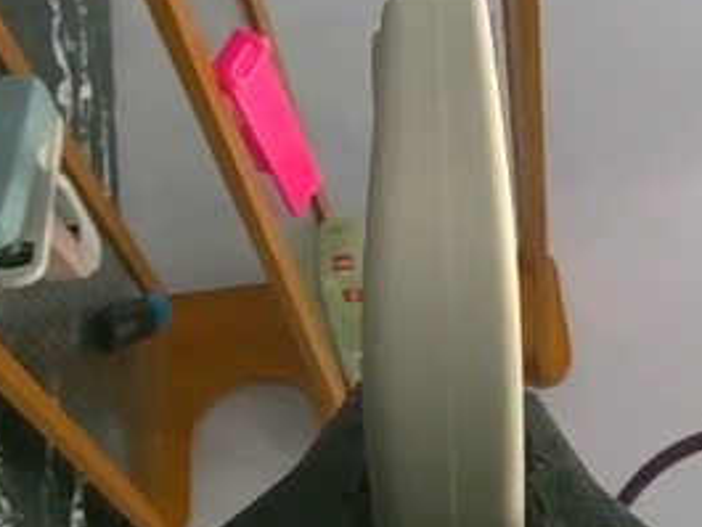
Estimate how far the point at (698, 292) lies from the point at (181, 432) in the physical scene. (Unit: cm)

38.2

Kindly provide the distance between the point at (300, 377) and the point at (695, 276). (Unit: cm)

29.5

I'm wondering how far the point at (168, 86) is from the point at (507, 456). (Unit: cm)

82.2

Tell me the distance from the viewpoint to the point at (313, 136). (Unit: cm)

89.1

Is the point at (507, 456) nearer the camera than the point at (695, 276), or is it the reverse?

point at (507, 456)

What is the depth value of the point at (300, 377), in cm?

82.5

distance from camera to the point at (168, 86), in cm?

88.6

How far back from the lens is the point at (698, 292), in cm?

81.3

